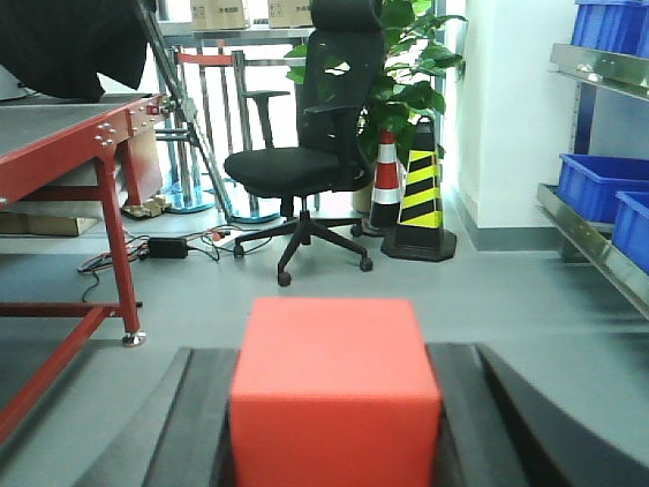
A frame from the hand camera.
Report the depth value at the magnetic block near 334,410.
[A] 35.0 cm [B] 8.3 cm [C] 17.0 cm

B

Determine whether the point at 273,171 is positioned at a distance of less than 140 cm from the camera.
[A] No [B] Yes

A

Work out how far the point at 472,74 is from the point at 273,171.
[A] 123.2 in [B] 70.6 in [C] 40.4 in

C

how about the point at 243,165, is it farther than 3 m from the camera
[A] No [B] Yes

A

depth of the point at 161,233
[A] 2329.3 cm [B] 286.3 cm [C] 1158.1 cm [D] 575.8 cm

B

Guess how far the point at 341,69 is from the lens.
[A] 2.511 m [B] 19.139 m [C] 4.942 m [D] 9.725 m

A

